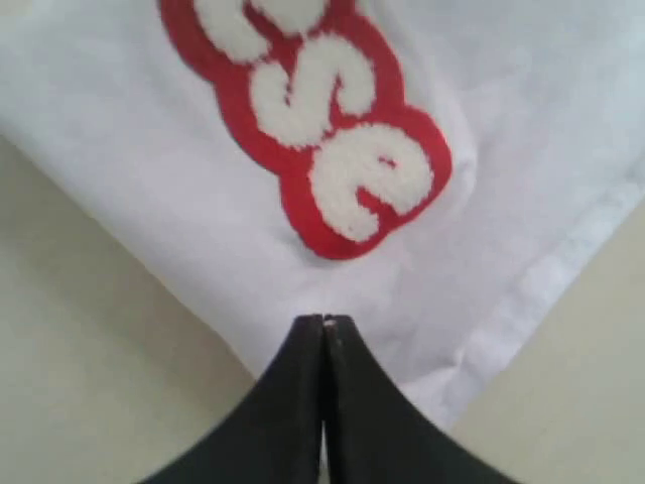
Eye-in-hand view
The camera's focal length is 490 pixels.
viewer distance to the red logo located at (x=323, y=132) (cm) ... 20.5
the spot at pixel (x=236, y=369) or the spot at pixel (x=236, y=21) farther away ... spot at pixel (x=236, y=369)
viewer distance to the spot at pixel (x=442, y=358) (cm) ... 22.3
